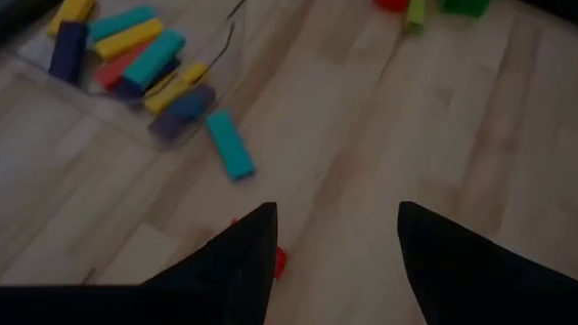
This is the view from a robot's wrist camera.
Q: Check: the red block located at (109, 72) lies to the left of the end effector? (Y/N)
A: Y
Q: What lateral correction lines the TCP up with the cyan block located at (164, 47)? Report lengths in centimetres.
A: 16.7 centimetres left
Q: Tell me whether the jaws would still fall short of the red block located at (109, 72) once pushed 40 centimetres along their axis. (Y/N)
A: N
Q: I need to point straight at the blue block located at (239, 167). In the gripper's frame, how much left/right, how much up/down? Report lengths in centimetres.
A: 8.1 centimetres left, then 6.0 centimetres down
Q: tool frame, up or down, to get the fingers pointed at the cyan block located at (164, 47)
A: up
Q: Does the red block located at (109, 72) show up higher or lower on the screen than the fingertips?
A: higher
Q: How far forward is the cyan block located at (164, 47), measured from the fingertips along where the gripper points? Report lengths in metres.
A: ~0.272 metres
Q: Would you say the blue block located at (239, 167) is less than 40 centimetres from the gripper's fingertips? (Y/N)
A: Y
